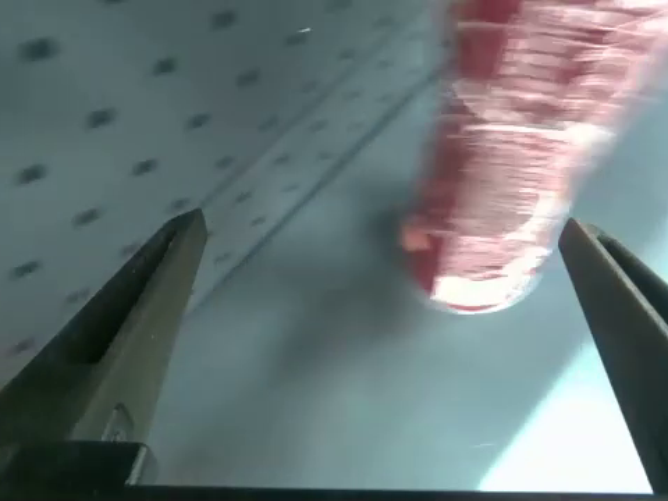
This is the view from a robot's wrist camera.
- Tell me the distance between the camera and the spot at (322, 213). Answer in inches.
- Roughly 9.7 inches
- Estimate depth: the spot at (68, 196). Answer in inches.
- Roughly 5.6 inches
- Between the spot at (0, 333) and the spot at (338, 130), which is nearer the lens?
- The spot at (0, 333)
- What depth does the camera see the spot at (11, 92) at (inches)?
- Roughly 4.5 inches
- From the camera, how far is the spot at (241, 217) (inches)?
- Roughly 8.5 inches
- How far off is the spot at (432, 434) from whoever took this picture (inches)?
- Roughly 7.6 inches
